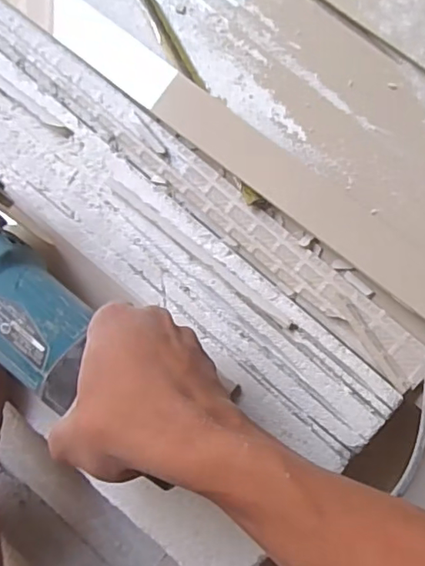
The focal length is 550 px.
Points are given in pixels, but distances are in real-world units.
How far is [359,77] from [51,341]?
31.2cm

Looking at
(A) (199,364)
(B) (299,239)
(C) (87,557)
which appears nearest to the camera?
(A) (199,364)

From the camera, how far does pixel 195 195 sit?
0.446m

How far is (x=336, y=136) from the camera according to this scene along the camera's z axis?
43.5 cm

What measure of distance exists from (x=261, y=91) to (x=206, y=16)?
0.258 ft

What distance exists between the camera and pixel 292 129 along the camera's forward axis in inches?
17.34

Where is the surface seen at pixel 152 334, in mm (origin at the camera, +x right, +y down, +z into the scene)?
(-32, 30, 316)

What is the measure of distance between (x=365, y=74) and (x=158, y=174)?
0.186 meters

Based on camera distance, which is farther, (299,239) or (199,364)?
(299,239)

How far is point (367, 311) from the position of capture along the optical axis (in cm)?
40.5

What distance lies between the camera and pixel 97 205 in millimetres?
437

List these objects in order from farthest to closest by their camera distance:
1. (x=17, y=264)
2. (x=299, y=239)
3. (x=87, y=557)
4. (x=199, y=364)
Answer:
(x=87, y=557) > (x=299, y=239) > (x=17, y=264) > (x=199, y=364)

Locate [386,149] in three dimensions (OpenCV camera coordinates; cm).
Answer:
(14.1, -10.5, 42.7)

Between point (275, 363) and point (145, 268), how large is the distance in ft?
0.401

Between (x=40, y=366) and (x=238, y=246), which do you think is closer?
(x=40, y=366)

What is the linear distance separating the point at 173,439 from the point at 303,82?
1.030ft

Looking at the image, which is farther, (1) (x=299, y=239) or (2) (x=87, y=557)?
(2) (x=87, y=557)

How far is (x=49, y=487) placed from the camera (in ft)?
1.631

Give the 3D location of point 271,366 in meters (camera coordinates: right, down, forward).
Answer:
(0.046, 0.063, 0.398)

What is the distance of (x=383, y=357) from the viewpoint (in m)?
0.397

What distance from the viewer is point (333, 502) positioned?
9.50 inches

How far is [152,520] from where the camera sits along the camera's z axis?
40.2 centimetres

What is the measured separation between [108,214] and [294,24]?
218 millimetres
